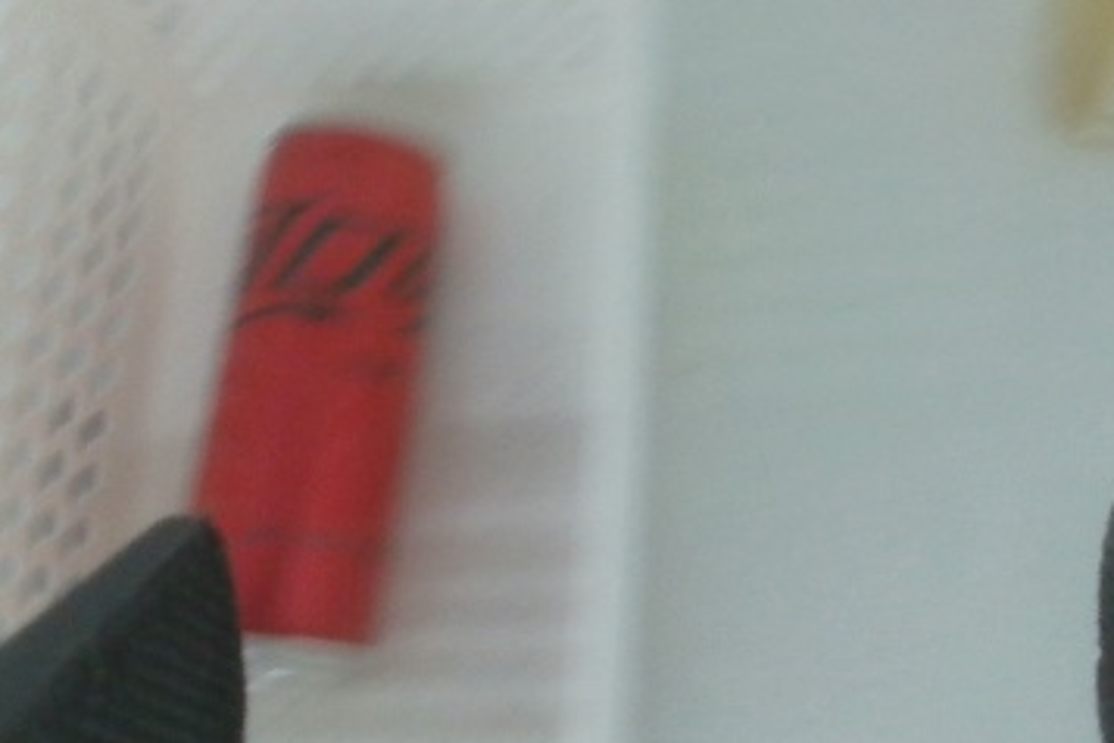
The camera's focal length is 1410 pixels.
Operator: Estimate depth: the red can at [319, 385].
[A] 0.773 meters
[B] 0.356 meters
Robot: [B]
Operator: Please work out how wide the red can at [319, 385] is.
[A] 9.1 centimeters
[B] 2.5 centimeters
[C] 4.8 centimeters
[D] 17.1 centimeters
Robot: [C]
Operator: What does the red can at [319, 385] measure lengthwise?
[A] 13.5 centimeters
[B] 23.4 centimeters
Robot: [A]
